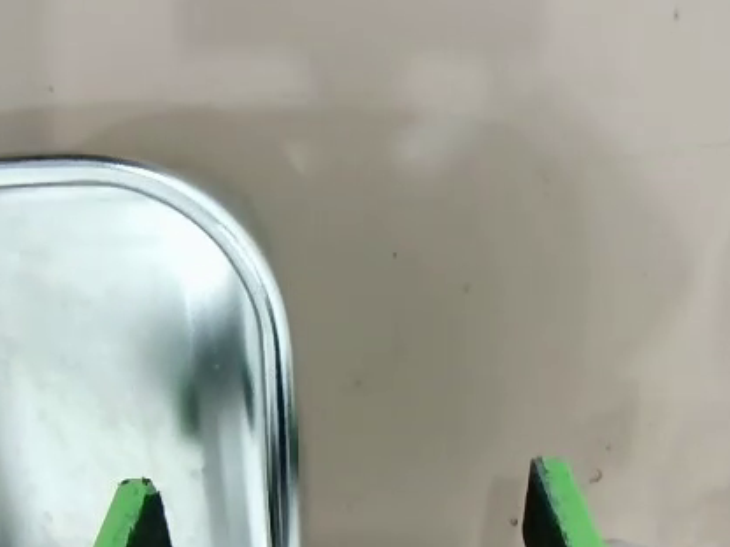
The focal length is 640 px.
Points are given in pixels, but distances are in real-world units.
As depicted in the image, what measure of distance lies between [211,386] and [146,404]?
0.060 feet

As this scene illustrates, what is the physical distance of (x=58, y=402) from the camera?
152 mm

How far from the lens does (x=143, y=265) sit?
14.2 centimetres

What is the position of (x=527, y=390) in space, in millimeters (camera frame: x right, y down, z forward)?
(41, 29, 157)

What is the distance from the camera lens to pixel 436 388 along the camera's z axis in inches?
6.12

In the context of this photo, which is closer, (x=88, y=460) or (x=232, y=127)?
(x=232, y=127)

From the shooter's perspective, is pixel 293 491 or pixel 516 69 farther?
pixel 293 491

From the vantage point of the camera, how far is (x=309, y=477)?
16.2 centimetres

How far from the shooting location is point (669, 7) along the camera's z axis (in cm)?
13.0

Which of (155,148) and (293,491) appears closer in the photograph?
(155,148)

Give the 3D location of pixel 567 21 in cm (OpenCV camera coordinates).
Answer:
(4.5, -5.7, 13.1)

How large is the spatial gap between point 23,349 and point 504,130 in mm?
129

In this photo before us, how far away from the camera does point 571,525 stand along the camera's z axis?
0.107 m

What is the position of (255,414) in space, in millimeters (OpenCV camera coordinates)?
(-27, 35, 154)

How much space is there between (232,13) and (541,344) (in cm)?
10.5

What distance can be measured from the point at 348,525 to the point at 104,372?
78 millimetres

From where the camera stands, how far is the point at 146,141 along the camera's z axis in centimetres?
13.5

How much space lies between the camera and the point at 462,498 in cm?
16.5

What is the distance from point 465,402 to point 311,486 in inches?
1.84

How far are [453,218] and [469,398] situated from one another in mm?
46

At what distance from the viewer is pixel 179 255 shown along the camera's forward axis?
14.2cm
